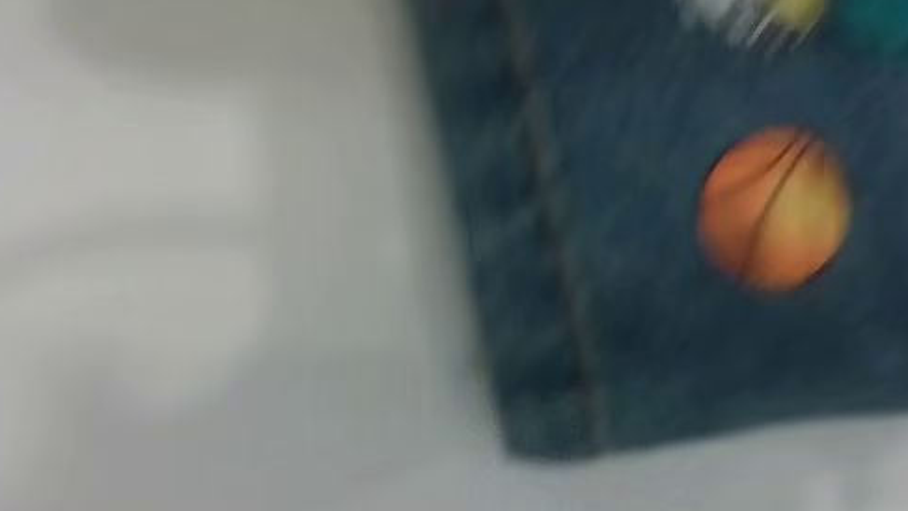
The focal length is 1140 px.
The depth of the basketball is 202 millimeters.
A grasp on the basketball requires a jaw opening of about 28 millimeters.
